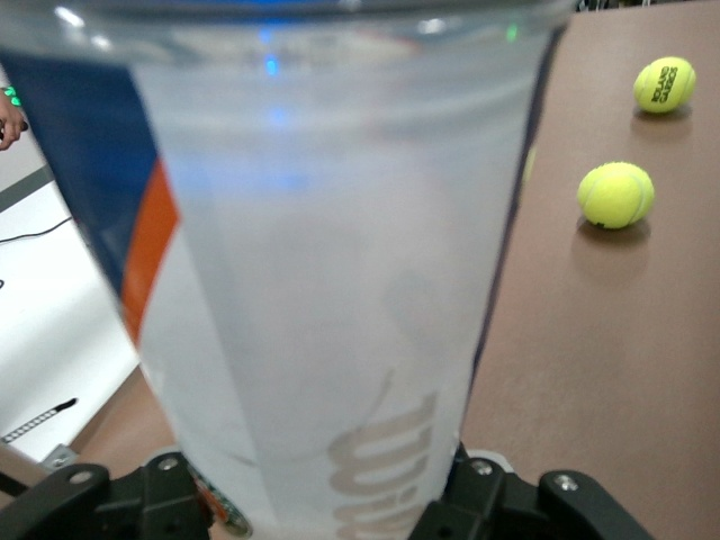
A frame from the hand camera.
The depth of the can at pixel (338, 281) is 0.075 m.
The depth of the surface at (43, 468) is 0.385 m.
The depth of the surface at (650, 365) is 0.339 m.
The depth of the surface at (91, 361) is 0.497 m.
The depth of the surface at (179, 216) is 0.069 m.
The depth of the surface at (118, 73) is 0.060 m.
